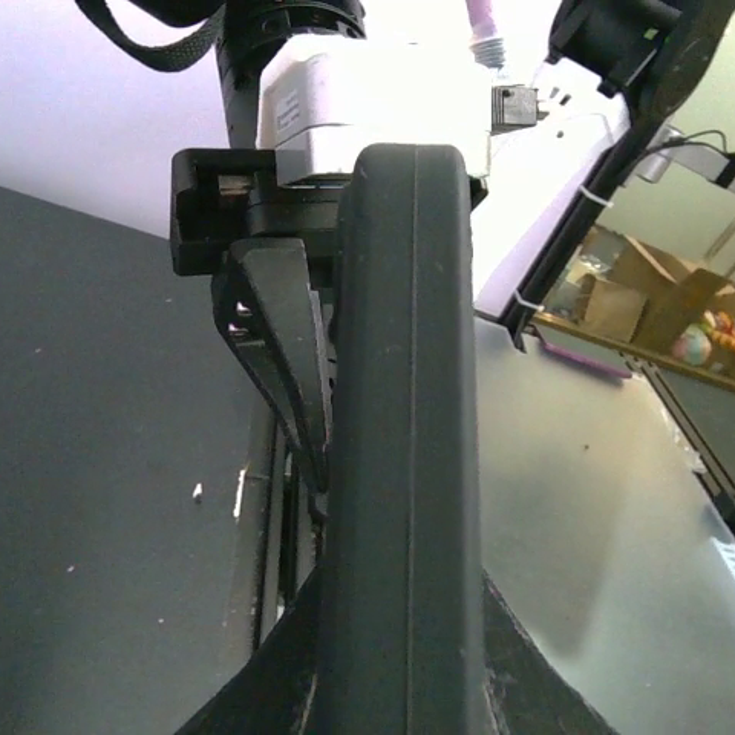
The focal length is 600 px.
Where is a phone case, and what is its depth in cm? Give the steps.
Pixel: (401, 461)
Edges: (333, 439), (476, 439)
Size in pixels = 476 - 333 = 143 px
True size: about 1.6 cm
Distance = focal length * true size / size in pixels = 600 * 1.6 / 143 = 6.7 cm
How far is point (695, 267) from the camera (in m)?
3.070
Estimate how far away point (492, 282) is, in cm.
80.9
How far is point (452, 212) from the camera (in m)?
0.079
